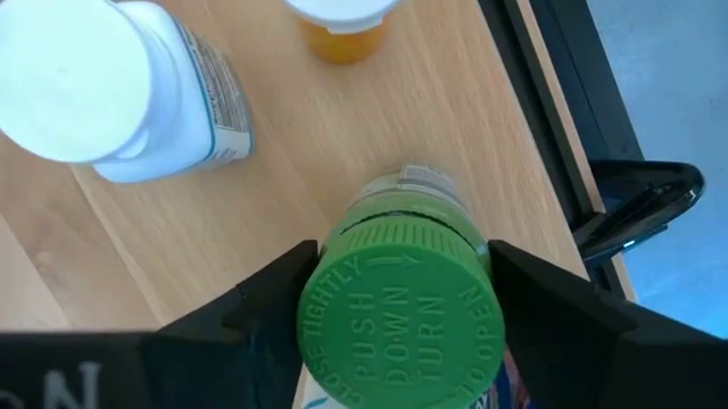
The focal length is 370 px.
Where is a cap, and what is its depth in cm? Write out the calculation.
Location: (400, 317)
Edge pixels: (298, 311), (499, 311)
Span in pixels = 499 − 298 = 201 px
Real span ≈ 4.1 cm
Distance from the camera = focal length × real span ÷ span in pixels = 370 × 4.1 ÷ 201 = 7.5 cm
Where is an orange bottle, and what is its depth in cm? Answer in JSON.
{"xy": [342, 24], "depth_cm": 10.3}
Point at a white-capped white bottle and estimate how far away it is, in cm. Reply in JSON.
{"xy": [122, 98], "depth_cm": 8.3}
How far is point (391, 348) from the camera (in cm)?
7.8
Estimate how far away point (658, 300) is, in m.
1.067
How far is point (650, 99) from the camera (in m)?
1.027
